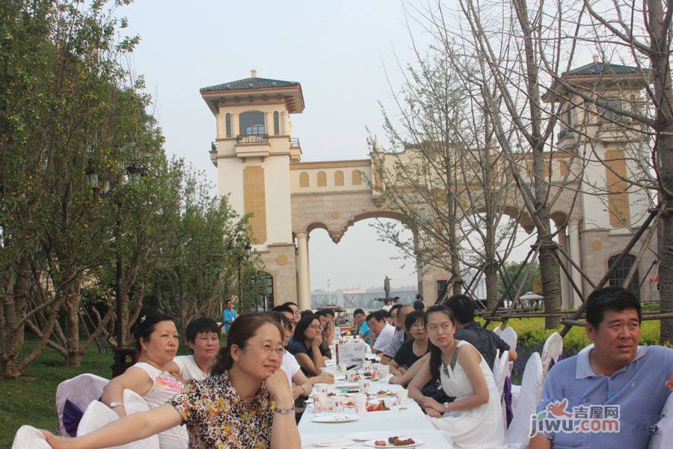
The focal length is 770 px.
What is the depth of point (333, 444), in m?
3.955
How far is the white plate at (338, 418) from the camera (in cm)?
480.1
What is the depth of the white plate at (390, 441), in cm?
385.1
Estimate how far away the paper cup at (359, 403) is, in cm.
509.4
